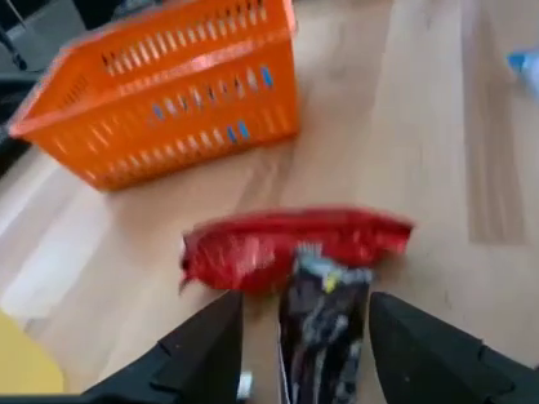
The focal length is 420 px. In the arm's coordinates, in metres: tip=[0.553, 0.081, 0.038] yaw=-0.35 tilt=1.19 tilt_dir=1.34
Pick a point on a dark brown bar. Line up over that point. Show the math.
Dark brown bar: pixel (319, 342)
Going straight down, the gripper lands at: (322, 343)
Offset right in the image ≈ 0.000 m
Offset up in the image ≈ 0.001 m
Image right, in the arm's axes = (cos(yaw), sin(yaw)) = (cos(-0.35), sin(-0.35)) = (0.939, -0.343)
Image up, in the arm's axes = (-sin(yaw), cos(yaw)) = (0.343, 0.939)
Move = offset right × image right + offset up × image up = 0.000 × (0.939, -0.343) + 0.001 × (0.343, 0.939) = (0.000, 0.001) m
New position = tip + move = (0.553, 0.081) + (0.000, 0.001) = (0.553, 0.082) m
Distance to move = √(0.000² + 0.001²) = 0.001 m
Lined up before moving (within 0.02 m)? 0.001 < 0.02, so yes
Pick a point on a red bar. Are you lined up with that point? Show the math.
Red bar: pixel (292, 245)
Going straight down, the gripper lands at: (322, 343)
Offset right in the image ≈ -0.006 m
Offset up in the image ≈ 0.038 m
Image right, in the arm's axes = (cos(yaw), sin(yaw)) = (cos(-0.35), sin(-0.35)) = (0.939, -0.343)
Image up, in the arm's axes = (-sin(yaw), cos(yaw)) = (0.343, 0.939)
Move = offset right × image right + offset up × image up = -0.006 × (0.939, -0.343) + 0.038 × (0.343, 0.939) = (0.007, 0.038) m
New position = tip + move = (0.553, 0.081) + (0.007, 0.038) = (0.560, 0.119) m
Distance to move = √(0.007² + 0.038²) = 0.039 m
Lined up (within 0.02 m)? 0.039 ≥ 0.02, so no
